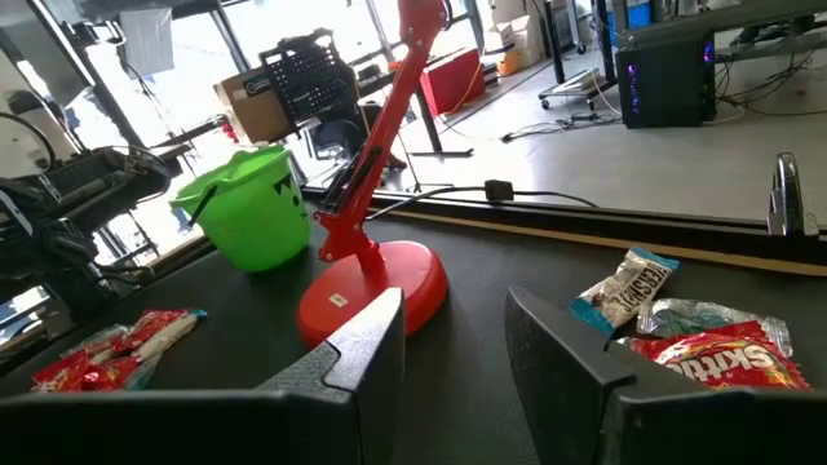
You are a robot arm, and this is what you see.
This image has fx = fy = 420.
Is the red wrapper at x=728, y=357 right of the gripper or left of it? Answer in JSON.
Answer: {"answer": "right"}
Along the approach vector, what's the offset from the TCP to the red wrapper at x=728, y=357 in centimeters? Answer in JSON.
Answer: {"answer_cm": 8.9}
